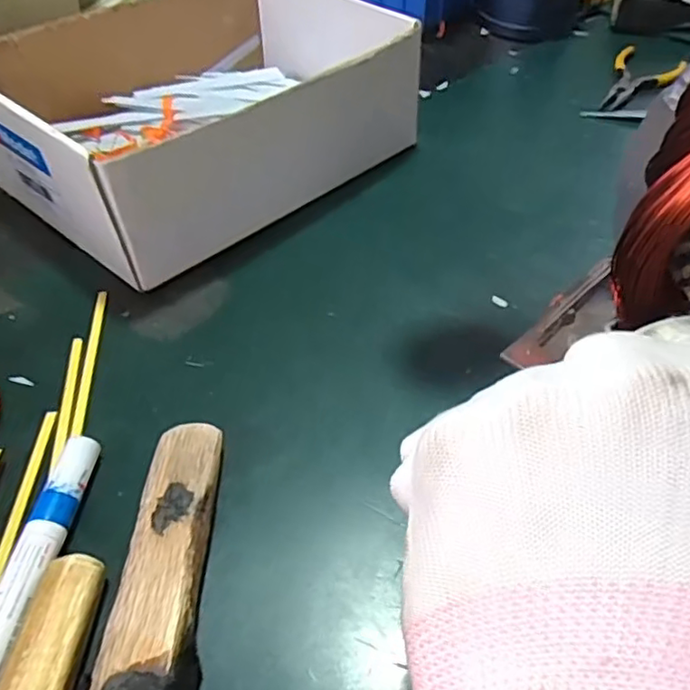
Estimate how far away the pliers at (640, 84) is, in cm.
52.4
